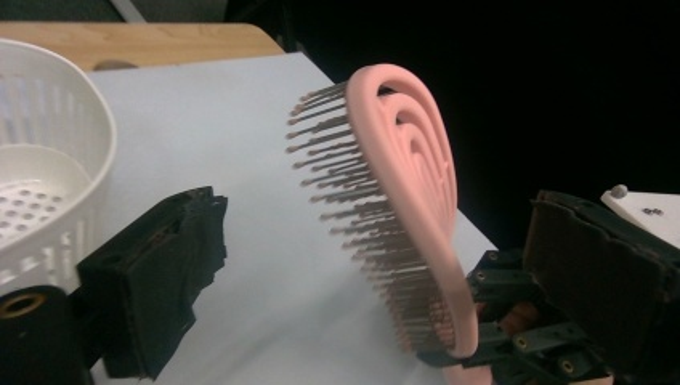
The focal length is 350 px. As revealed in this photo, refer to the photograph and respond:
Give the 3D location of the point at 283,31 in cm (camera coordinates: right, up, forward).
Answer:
(-23.0, 65.0, 139.5)

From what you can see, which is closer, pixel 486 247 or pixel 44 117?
pixel 44 117

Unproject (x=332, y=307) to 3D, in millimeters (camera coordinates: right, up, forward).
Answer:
(-6, -94, 285)

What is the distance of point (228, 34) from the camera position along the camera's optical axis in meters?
0.497

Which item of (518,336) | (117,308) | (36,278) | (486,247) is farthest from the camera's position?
(486,247)

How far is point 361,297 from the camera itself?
0.304 metres

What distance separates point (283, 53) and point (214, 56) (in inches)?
4.71

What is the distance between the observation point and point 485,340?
0.544 feet

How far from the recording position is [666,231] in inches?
6.86

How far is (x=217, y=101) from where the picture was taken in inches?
14.57

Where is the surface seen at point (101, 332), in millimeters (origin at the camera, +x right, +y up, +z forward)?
(-43, -25, 62)

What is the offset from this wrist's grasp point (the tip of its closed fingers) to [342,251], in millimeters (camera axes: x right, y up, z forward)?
(-7, -47, 213)

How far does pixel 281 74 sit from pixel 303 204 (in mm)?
211

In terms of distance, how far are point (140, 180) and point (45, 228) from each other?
0.152 metres

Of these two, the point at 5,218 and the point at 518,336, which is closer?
the point at 518,336

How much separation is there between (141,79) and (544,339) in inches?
15.23

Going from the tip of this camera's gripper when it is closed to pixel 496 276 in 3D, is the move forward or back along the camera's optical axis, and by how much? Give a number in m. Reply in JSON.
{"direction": "forward", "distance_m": 0.089}

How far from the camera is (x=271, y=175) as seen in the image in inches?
13.50

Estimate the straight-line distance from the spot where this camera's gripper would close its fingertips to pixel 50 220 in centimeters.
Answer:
12.1

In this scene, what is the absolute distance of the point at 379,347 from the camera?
28.3cm

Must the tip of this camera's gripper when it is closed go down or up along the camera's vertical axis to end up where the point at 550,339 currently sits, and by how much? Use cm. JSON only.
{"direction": "down", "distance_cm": 6.6}

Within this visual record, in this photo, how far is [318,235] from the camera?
0.324 metres

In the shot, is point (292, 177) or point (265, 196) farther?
point (292, 177)

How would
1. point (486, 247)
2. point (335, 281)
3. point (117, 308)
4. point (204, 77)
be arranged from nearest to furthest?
point (117, 308) < point (335, 281) < point (204, 77) < point (486, 247)

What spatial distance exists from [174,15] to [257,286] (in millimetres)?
1680

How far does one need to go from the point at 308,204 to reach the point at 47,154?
202 mm

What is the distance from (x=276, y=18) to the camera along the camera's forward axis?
1382 mm
